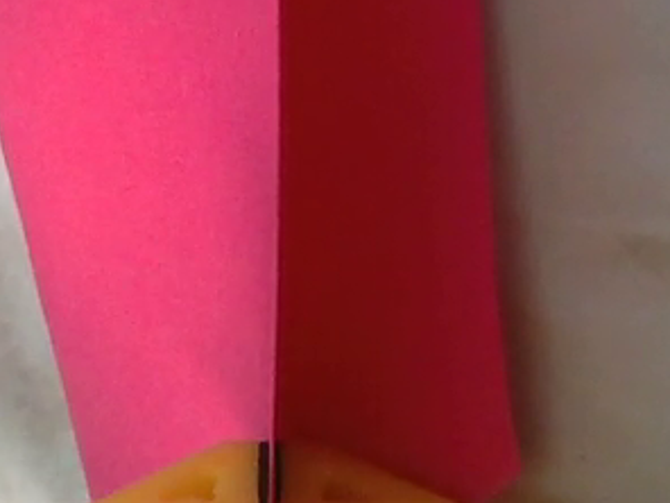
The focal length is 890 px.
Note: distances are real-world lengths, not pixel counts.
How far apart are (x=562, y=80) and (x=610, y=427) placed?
0.029m

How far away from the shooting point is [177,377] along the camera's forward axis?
0.117m

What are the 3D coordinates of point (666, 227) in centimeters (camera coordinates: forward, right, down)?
(6.4, 2.3, -0.2)

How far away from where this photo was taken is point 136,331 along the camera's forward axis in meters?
0.122

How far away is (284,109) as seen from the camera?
3.02 inches

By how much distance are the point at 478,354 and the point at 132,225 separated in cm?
5.3

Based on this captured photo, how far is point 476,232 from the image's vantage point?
0.247 feet

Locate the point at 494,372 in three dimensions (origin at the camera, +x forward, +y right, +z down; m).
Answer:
(0.080, 0.014, 0.010)

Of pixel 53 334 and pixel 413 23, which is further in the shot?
pixel 53 334

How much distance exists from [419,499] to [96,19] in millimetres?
65

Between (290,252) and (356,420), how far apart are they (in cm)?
1.7

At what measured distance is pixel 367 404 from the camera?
0.280 feet

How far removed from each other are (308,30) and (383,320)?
0.026 m

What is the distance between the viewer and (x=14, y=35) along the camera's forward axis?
0.387 feet

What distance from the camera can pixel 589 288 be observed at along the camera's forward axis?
0.233 feet

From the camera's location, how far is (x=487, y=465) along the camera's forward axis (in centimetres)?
8.4

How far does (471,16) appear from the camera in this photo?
6.8cm

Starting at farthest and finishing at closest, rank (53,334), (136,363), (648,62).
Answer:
(53,334) → (136,363) → (648,62)

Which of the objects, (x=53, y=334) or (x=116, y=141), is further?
(x=53, y=334)

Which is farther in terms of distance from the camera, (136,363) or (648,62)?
(136,363)

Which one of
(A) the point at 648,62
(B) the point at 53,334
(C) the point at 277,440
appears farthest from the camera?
(B) the point at 53,334

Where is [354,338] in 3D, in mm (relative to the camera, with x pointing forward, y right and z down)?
(83, 2, 8)
